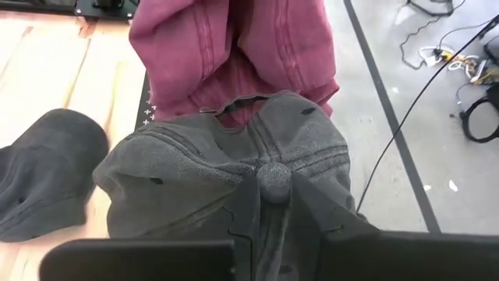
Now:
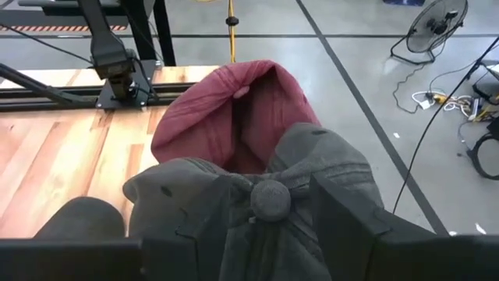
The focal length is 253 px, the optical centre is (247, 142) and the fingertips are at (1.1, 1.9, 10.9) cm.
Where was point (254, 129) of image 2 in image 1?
[256, 38]
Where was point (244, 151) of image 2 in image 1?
[240, 56]
